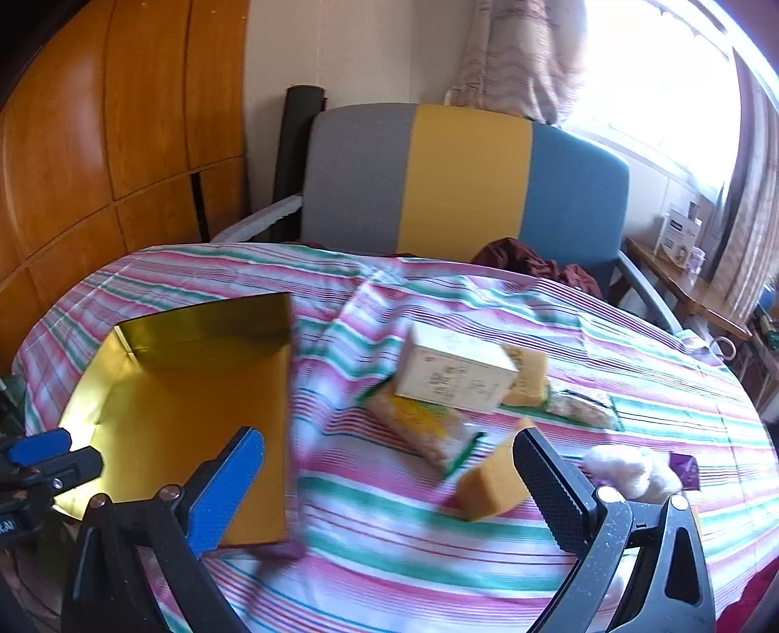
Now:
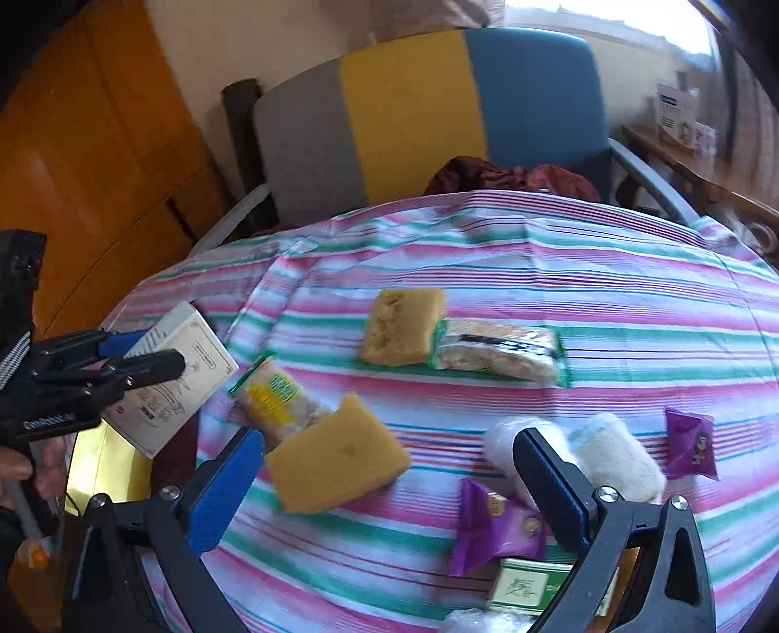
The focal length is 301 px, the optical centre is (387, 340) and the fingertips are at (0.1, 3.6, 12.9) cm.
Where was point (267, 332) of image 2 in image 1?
[367, 351]
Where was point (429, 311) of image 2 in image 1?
[543, 369]
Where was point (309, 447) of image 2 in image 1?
[505, 460]
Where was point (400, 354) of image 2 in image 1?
[524, 397]
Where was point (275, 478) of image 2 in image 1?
[486, 487]
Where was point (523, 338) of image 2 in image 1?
[596, 397]
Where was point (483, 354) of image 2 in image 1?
[577, 404]
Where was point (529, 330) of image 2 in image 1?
[597, 393]
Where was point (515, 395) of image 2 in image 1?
[587, 435]
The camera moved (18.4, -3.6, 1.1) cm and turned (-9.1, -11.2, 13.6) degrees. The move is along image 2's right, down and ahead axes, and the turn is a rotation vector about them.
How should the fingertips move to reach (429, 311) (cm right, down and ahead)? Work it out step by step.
In image 1: (543, 369)
Lens distortion: too large to triangulate
Depth ≈ 24.0 cm
Right of the camera = (x − centre x) × depth ÷ focal length = (429 − 387) × 24.0 ÷ 301 = 3.3 cm
Down from the camera = (y − centre y) × depth ÷ focal length = (311 − 340) × 24.0 ÷ 301 = -2.3 cm
Offset = (right, down, depth) − fingertips = (3.3, -2.3, 24.0) − (0.1, 3.6, 12.9) = (3.2, -5.9, 11.1) cm
Would the fingertips close on that exact spot? no
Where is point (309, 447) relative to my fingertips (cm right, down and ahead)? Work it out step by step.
In image 1: (505, 460)
Lens distortion: too large to triangulate
Depth ≈ 16.5 cm
Right of the camera ≈ -4.6 cm
Down from the camera ≈ 6.3 cm
Offset = (right, down, depth) − fingertips = (-4.6, 6.3, 16.5) − (0.1, 3.6, 12.9) = (-4.7, 2.7, 3.6) cm
Would the fingertips close on that exact spot? no
